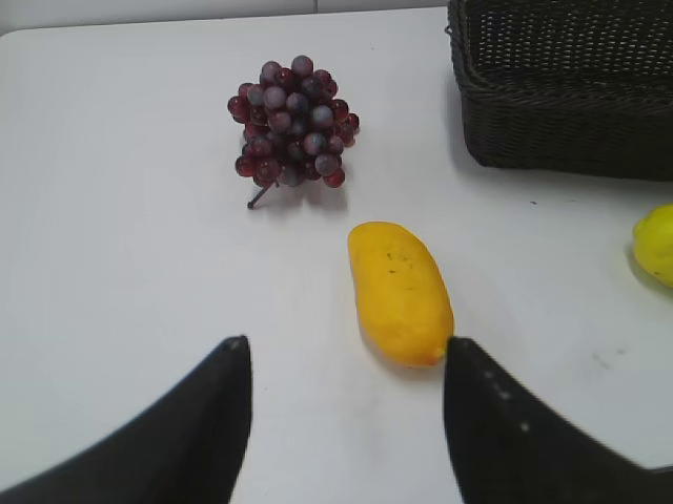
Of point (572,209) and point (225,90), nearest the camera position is point (572,209).
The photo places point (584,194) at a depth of 17.2 inches.
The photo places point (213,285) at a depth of 14.6 inches.
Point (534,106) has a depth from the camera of 14.8 inches.
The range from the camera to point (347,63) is 21.4 inches.
